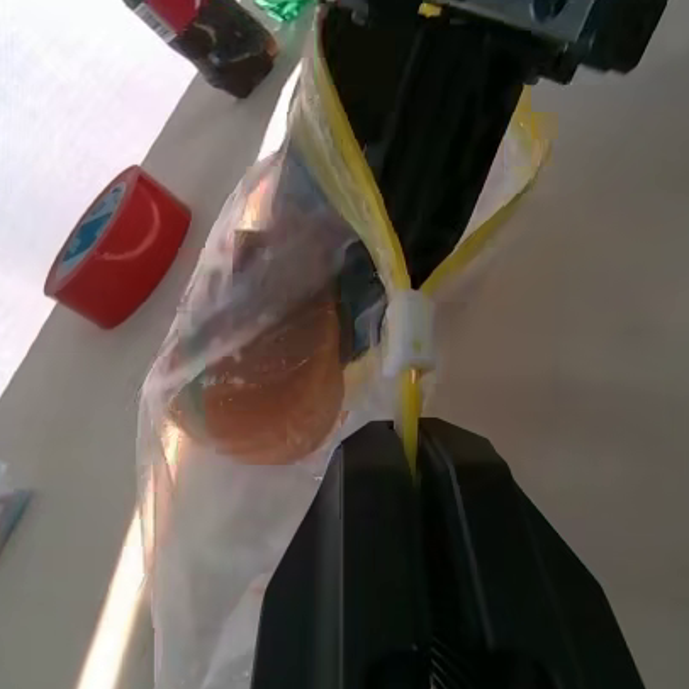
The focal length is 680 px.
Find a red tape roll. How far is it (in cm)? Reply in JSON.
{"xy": [121, 248], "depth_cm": 43.9}
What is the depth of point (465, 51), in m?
0.114
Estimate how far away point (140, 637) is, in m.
0.247
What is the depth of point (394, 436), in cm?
8.9
